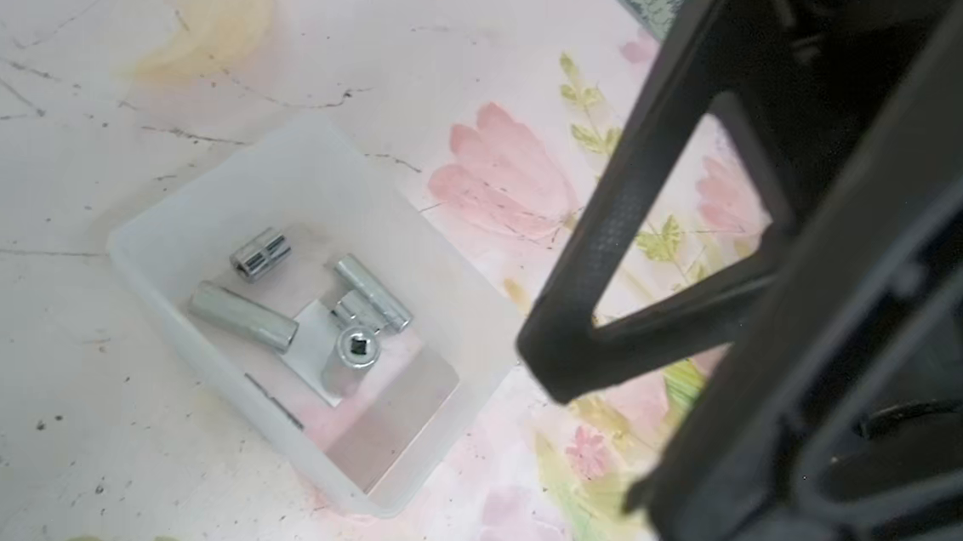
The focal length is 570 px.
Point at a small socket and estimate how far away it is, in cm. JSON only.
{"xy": [219, 307], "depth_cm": 27.4}
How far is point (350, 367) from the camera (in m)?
0.258
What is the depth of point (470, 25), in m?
0.441
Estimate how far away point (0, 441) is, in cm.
23.3
